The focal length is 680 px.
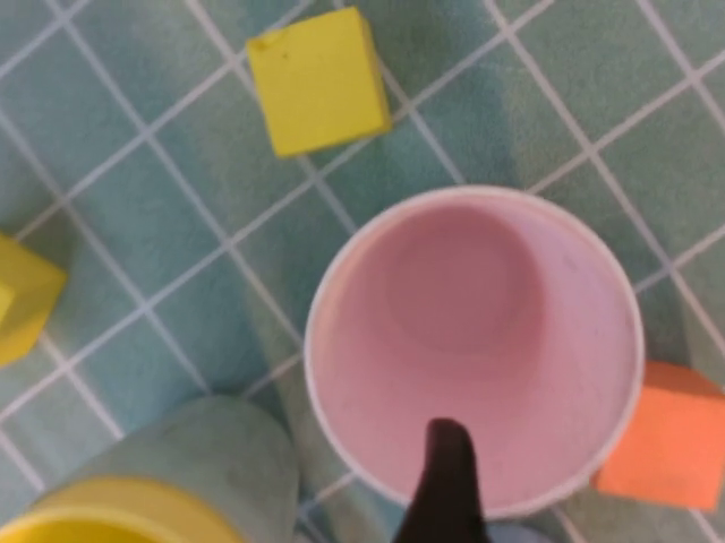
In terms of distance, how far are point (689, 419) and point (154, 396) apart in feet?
0.609

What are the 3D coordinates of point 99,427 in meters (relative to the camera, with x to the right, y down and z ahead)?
(-0.099, 0.057, 0.268)

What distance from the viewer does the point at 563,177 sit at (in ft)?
0.768

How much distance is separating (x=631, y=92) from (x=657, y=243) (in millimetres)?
52

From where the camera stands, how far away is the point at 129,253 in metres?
0.254

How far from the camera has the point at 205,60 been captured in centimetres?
23.8

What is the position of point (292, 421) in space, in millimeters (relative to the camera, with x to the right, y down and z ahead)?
(-23, 53, 259)

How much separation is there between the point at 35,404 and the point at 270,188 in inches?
5.02

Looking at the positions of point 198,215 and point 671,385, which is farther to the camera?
point 198,215

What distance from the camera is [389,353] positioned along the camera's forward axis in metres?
0.223

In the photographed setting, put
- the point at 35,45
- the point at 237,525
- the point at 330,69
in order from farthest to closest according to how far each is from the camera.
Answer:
1. the point at 35,45
2. the point at 330,69
3. the point at 237,525

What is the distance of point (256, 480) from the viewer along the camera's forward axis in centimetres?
20.0

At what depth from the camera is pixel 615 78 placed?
0.741 feet

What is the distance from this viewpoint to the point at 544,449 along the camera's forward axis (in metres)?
0.176

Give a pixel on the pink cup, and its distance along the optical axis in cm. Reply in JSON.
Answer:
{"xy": [476, 338], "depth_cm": 24.0}

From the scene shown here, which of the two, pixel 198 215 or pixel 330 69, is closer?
pixel 330 69

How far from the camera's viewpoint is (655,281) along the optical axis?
23.8 centimetres
